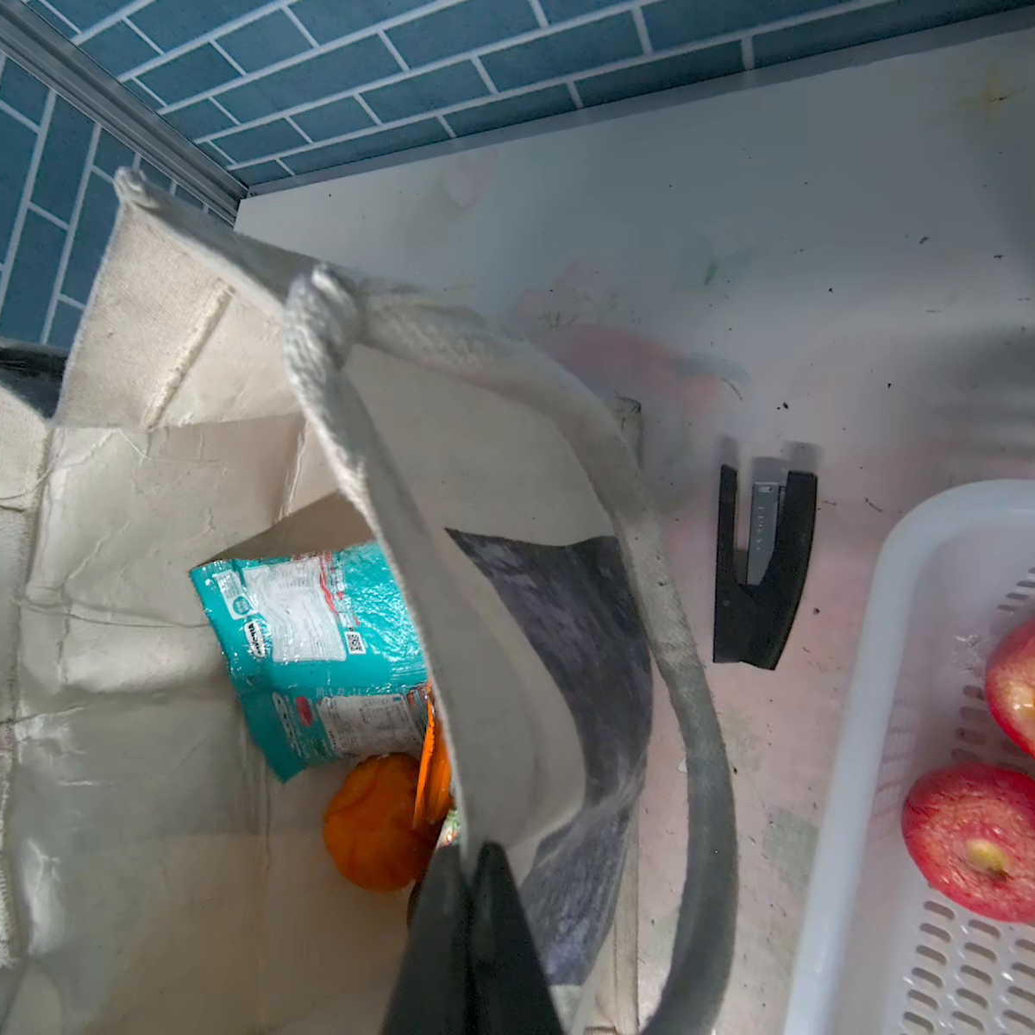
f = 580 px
relative to the orange fruit located at (376, 846), is the white basket located at (962, 968) left or right in the picture? Answer: Right
To reach the teal packet located at (313, 623) in this image, which way should the orange fruit located at (376, 846) go vertically? Answer: Up
right or left: where does the white basket located at (962, 968) have to go to get to the teal packet located at (313, 623)? Answer: Left
